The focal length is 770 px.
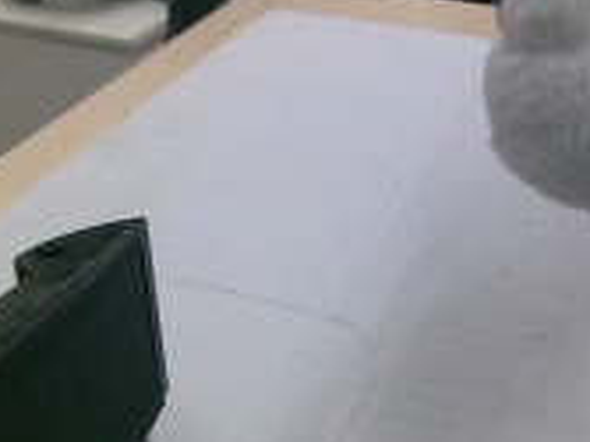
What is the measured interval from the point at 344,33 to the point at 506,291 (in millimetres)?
320

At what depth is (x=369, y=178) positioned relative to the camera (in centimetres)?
44.9

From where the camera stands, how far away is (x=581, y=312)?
344mm

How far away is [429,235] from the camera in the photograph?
40.1 cm

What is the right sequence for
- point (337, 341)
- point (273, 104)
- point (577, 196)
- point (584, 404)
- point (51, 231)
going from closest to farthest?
1. point (577, 196)
2. point (584, 404)
3. point (337, 341)
4. point (51, 231)
5. point (273, 104)

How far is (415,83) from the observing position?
53.9 cm

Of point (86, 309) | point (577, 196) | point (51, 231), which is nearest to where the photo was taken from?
point (86, 309)

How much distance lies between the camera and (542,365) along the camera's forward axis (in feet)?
1.06

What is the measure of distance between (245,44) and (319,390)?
354mm

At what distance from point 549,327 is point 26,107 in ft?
5.97

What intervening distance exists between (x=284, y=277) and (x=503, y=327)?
4.40 inches

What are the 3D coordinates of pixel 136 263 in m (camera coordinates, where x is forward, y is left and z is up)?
(0.092, 0.017, -0.005)

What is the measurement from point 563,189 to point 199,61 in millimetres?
480

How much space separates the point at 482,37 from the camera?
0.62 meters

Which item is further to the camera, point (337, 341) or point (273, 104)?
point (273, 104)

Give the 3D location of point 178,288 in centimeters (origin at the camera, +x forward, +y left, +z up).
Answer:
(39.3, 5.4, -3.3)

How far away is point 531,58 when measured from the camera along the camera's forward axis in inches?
5.47

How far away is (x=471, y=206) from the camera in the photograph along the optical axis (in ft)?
1.37

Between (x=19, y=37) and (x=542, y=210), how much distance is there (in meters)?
2.15

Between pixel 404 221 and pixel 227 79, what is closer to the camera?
pixel 404 221

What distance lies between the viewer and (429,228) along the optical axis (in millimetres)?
407

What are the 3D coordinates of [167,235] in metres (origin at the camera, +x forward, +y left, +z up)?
(0.427, 0.064, -0.007)

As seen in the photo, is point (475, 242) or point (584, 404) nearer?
point (584, 404)
